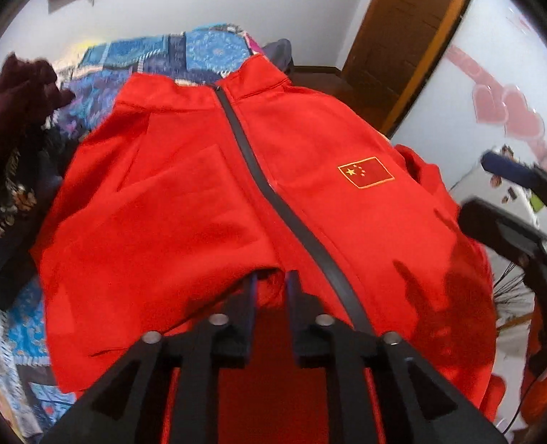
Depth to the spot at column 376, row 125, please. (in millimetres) 1410 mm
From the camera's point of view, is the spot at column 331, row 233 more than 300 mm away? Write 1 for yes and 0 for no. 0
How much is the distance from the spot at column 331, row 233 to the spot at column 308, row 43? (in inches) 73.9 in
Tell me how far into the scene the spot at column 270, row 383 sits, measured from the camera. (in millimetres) 105 mm
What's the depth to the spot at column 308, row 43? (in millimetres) 1329 mm
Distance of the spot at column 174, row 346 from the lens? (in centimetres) 6.4 cm
